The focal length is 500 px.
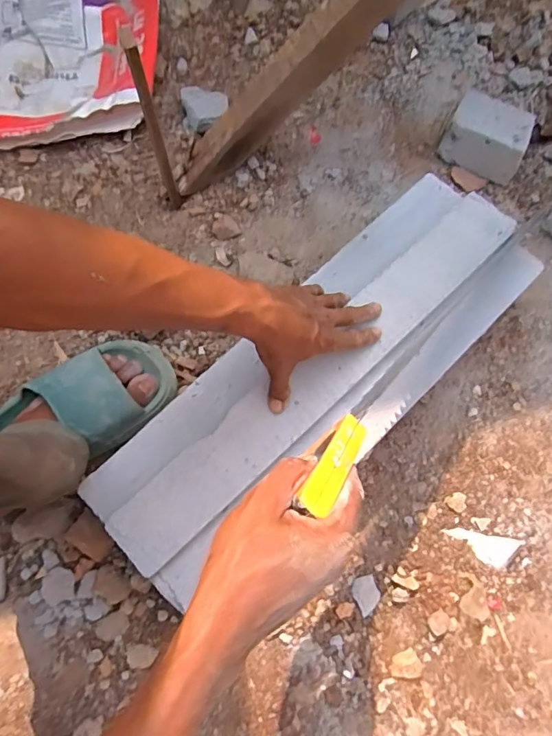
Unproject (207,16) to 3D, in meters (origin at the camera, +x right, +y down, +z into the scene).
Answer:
(-0.119, -0.609, 0.856)

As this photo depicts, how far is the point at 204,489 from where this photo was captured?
0.520 m

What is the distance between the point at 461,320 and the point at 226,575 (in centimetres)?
43.1

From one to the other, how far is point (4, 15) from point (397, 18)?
665 millimetres

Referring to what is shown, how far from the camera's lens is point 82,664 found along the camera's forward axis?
557 millimetres

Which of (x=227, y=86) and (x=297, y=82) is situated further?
(x=227, y=86)

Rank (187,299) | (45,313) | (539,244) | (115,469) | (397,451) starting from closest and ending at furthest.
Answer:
(45,313) → (187,299) → (115,469) → (397,451) → (539,244)

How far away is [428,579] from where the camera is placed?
61.1 cm

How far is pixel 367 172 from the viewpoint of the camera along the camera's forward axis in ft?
2.480

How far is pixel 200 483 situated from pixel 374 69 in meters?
0.735

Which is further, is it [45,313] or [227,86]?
[227,86]

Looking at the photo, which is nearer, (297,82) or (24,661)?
(24,661)

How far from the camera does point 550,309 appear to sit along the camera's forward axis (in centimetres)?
69.1

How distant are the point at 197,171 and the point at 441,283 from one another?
1.292 ft

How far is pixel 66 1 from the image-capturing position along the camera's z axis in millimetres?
849

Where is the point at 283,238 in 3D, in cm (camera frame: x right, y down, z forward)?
(1.1, -18.9, 72.4)

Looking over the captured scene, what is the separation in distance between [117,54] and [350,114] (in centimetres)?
40.7

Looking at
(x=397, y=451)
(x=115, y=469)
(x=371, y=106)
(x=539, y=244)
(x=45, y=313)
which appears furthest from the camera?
(x=371, y=106)

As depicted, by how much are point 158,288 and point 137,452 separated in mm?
268

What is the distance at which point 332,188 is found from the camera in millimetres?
751

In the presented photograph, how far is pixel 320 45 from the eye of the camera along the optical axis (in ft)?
1.984

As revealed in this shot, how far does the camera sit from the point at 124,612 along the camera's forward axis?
576mm

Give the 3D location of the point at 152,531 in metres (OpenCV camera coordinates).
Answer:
(-0.127, 0.169, 0.510)
